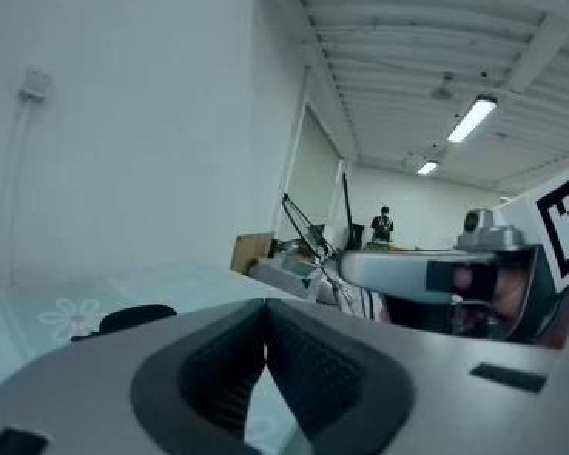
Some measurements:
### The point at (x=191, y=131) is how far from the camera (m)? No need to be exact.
around 0.96 metres

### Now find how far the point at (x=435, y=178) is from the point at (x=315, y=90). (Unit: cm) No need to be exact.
around 359 centimetres

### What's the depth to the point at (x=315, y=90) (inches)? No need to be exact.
around 88 inches

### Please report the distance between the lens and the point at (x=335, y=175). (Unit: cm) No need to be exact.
around 430 centimetres

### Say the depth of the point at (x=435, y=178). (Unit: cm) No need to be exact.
around 439 centimetres

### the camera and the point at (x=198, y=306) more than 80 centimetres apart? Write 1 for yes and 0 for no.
0

